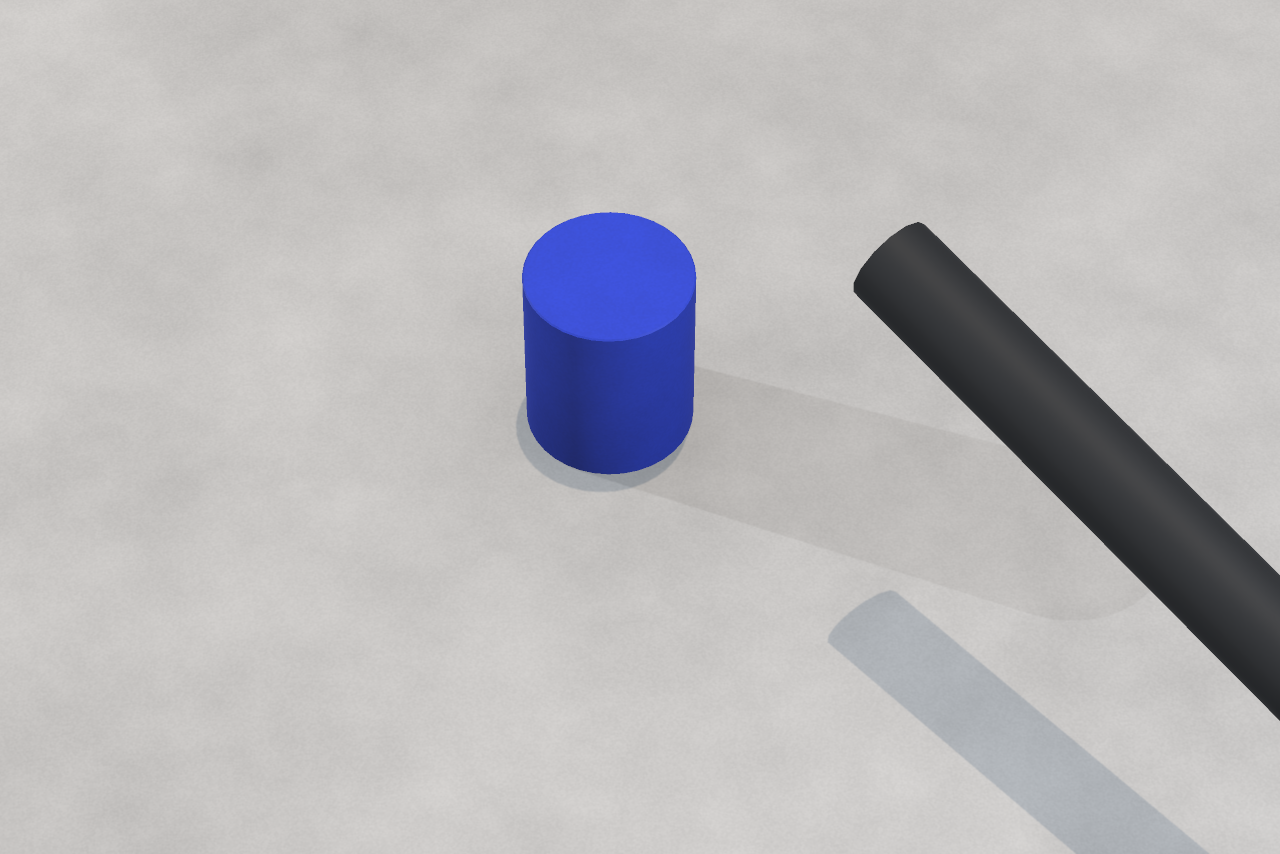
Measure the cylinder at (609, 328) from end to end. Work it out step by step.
Real span ≈ 6.7 cm
Edge pixels: (609, 212), (609, 473)
Apparent span = 473 - 212 = 261 px
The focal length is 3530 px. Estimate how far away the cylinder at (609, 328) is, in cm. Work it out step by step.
Distance from the camera = focal length * real span / apparent span = 3530 * 6.7 / 261 = 90.6 cm
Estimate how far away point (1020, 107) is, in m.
0.982
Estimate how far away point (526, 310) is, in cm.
87.1
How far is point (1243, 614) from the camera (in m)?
0.742
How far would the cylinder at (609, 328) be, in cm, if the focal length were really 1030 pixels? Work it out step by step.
Distance from the camera = focal length * real span / apparent span = 1030 * 6.7 / 261 = 26.4 cm
